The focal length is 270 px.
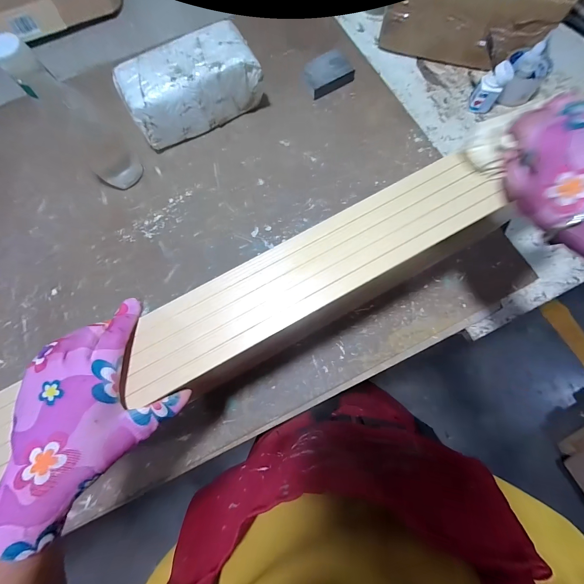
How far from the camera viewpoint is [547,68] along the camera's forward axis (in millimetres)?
539

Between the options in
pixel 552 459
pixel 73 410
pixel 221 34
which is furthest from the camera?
pixel 552 459

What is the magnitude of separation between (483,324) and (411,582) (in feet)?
1.370

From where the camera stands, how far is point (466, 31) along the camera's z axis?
540mm

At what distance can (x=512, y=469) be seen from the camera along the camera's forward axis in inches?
44.46

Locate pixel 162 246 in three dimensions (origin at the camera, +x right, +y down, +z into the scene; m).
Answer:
(-0.237, -0.082, 0.491)

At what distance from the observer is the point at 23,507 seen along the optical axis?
0.585 feet

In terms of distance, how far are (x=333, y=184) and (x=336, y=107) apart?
0.179 m

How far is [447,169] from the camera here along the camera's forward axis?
0.280 meters

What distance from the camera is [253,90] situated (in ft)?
1.683

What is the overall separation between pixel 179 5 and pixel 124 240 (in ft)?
2.089

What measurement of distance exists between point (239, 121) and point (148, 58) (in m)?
0.175

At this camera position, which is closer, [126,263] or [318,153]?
[126,263]

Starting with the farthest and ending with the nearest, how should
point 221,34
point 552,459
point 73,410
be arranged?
point 552,459, point 221,34, point 73,410

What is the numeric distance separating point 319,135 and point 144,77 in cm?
31.6

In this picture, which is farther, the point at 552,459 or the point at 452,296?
the point at 552,459

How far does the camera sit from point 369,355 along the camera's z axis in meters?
0.428

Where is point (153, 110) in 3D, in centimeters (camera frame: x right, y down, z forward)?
(-23.6, -31.0, 45.9)

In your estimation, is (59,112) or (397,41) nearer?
(59,112)

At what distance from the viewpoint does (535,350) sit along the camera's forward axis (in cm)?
131.9

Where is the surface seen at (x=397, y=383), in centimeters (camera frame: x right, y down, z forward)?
(54.2, 46.9, 138.1)

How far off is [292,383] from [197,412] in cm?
15.6

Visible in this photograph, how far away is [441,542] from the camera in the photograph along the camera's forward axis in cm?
14.5
